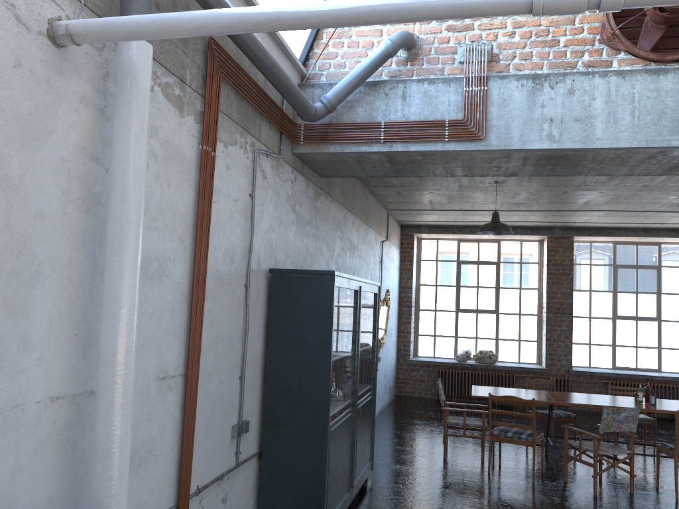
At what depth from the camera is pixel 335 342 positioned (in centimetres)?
504

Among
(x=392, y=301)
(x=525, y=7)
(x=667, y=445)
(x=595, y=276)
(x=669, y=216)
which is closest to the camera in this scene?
(x=525, y=7)

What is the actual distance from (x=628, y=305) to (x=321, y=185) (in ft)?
31.2

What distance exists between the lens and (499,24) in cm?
531

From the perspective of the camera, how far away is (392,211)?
11.6 m

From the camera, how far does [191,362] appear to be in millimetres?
3601

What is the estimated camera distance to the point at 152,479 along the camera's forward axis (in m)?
3.26

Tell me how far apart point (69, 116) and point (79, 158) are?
7.2 inches

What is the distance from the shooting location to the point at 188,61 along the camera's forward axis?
11.7ft

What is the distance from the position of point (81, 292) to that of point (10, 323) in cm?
42

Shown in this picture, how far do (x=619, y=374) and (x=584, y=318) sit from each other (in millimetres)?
1530

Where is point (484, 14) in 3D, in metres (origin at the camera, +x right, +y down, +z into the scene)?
(0.51, -0.84, 2.05)

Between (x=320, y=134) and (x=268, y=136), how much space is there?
2.28 ft

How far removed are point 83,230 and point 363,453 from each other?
180 inches

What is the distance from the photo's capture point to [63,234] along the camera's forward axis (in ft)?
8.26

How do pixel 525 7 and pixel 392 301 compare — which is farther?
pixel 392 301

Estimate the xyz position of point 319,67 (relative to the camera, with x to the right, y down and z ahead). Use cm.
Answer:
(-19, -180, 567)

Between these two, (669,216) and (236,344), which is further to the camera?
(669,216)

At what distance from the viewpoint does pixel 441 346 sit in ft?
45.9

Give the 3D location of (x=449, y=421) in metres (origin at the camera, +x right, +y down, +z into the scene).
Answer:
(1.55, 2.33, 8.23)

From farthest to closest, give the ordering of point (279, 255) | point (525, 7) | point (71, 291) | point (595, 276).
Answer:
1. point (595, 276)
2. point (279, 255)
3. point (71, 291)
4. point (525, 7)

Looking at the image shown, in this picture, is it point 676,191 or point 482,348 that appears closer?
point 676,191

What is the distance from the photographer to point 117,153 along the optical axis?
2.56m
